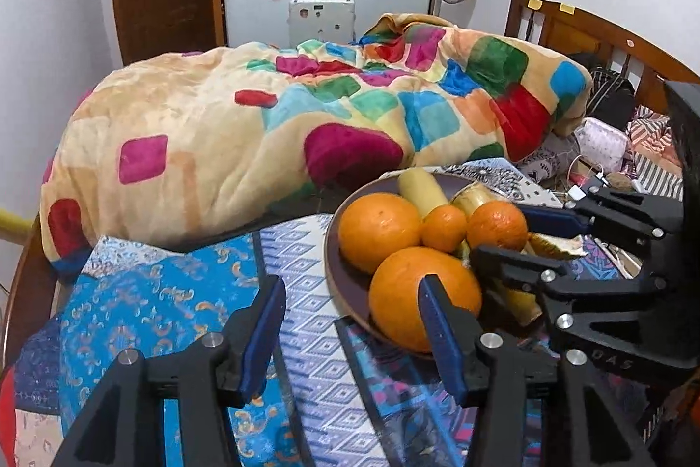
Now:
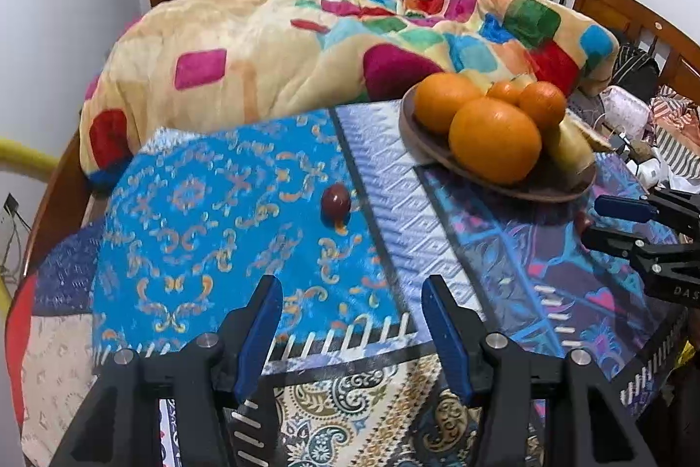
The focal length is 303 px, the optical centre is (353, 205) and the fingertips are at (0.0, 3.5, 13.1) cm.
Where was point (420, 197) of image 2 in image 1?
[339, 362]
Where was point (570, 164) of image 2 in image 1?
[522, 311]
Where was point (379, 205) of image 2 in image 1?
[296, 371]
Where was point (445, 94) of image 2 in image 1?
[374, 225]
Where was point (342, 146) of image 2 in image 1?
[262, 291]
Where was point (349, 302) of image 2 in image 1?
out of view
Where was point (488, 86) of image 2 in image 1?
[432, 194]
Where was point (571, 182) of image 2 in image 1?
[524, 323]
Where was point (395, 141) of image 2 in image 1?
[318, 283]
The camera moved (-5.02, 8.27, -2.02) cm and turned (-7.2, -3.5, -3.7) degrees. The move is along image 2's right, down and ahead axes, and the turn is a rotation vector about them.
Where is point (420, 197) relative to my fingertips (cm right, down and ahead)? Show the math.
Match in image 1: (339, 362)
Lens distortion: too large to triangulate
Depth: about 20.8 cm
Right of the camera = (x - centre x) * depth / focal length = (420 - 353) * 20.8 / 303 = 4.6 cm
Down from the camera = (y - centre y) * depth / focal length = (197 - 205) * 20.8 / 303 = -0.5 cm
Offset = (right, down, depth) - fingertips = (4.6, -0.5, 20.8) - (0.0, 3.5, 13.1) = (4.6, -4.0, 7.7) cm
Would the fingertips close on that exact spot? no
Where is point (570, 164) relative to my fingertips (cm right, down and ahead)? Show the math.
Match in image 1: (522, 311)
Lens distortion: too large to triangulate
Depth: about 17.9 cm
Right of the camera: about 16.0 cm
Down from the camera: about -2.9 cm
Offset = (right, down, depth) - fingertips = (16.0, -2.9, 17.9) - (0.0, 3.5, 13.1) = (16.0, -6.4, 4.8) cm
Would the fingertips close on that exact spot? no
